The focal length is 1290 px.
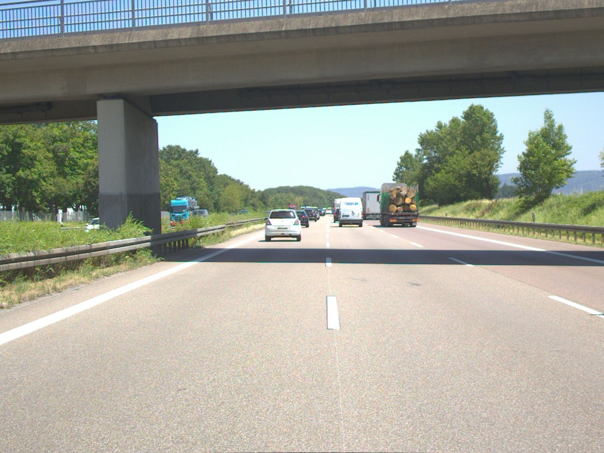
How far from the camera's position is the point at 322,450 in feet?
26.8

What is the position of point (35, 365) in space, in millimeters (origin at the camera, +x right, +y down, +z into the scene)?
(-2643, 1370, 12838)

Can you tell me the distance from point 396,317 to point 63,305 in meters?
5.98

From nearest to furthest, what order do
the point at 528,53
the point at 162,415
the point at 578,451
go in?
the point at 578,451 < the point at 162,415 < the point at 528,53

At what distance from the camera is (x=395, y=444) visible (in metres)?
8.37

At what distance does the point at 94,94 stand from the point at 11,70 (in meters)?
2.94

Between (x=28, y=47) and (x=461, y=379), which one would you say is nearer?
(x=461, y=379)

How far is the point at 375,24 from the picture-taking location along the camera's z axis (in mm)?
35460

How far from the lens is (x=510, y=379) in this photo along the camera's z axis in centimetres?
1162

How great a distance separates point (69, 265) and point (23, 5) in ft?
50.5

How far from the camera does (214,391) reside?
10.8 metres

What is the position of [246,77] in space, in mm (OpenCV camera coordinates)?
(-1699, -4523, 39460)

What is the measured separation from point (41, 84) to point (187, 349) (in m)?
29.2

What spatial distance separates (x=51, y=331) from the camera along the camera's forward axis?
16.5 metres

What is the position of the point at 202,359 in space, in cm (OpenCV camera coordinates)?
(-101, 135, 1316)

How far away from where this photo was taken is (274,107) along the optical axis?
1824 inches

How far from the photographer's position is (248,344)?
47.7 feet

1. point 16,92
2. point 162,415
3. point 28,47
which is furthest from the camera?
point 16,92

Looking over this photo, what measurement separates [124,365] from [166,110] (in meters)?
35.2

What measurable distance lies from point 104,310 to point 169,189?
94.0ft

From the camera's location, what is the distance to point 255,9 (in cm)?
3969

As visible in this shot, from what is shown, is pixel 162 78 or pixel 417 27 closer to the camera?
pixel 417 27

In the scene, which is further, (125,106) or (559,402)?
(125,106)
